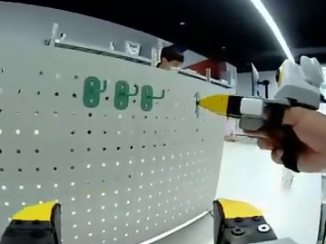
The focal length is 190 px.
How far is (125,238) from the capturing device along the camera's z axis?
326 millimetres

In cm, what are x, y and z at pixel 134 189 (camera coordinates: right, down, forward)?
(-5.0, 12.1, 32.8)

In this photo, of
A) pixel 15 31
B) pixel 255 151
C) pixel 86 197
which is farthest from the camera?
pixel 15 31

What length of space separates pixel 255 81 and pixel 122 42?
7.335 feet

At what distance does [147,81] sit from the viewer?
0.328 meters

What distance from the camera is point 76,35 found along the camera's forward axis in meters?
2.479

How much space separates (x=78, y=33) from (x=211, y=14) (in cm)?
220.9

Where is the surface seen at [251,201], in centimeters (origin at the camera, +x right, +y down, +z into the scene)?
(32.6, 28.3, 60.2)

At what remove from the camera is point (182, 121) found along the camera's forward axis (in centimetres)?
40.0

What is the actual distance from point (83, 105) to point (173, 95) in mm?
181

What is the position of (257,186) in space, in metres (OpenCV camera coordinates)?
(0.424, 0.282, 0.742)

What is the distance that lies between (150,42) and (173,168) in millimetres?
3462

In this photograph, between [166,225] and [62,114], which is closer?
[62,114]

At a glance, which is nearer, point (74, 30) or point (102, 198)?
point (102, 198)

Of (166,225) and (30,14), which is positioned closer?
(166,225)

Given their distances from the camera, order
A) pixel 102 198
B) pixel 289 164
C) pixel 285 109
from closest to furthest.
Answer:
pixel 285 109 → pixel 289 164 → pixel 102 198

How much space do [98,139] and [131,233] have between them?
8.29 inches

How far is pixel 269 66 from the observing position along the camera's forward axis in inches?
193.15

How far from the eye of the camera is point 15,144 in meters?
0.189

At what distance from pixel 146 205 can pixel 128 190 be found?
0.062m

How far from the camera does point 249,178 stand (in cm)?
85.7

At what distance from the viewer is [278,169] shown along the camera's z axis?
98.7cm

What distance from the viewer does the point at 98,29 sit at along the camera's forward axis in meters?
2.718
